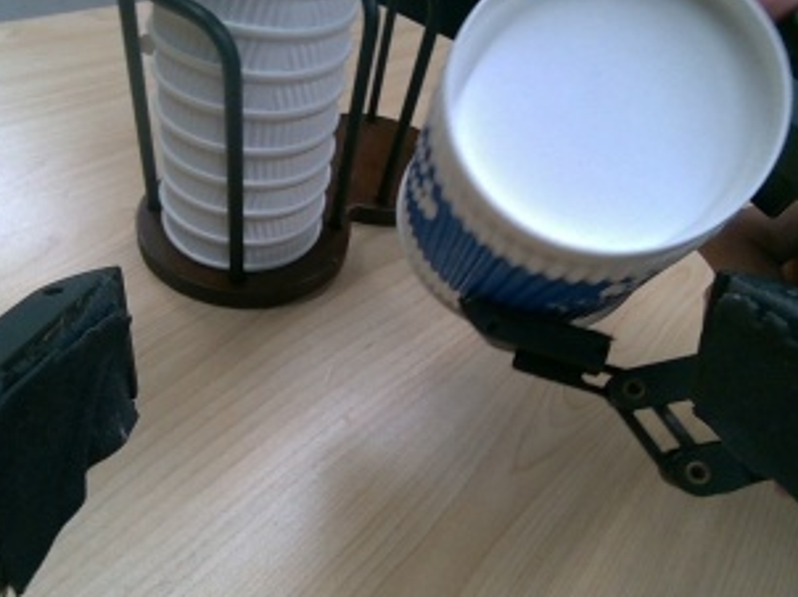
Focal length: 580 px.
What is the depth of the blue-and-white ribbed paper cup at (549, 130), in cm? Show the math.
Real size ~ 6.4 cm
Edge pixels: (428, 113), (773, 162)
Apparent size = sqrt((773 - 428)**2 + (162 - 113)**2) = 348 px
Distance from the camera = focal length * real size / apparent size = 580 * 6.4 / 348 = 10.7 cm
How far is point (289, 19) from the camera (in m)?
0.19
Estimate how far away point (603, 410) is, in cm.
25.7
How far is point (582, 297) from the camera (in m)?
0.13
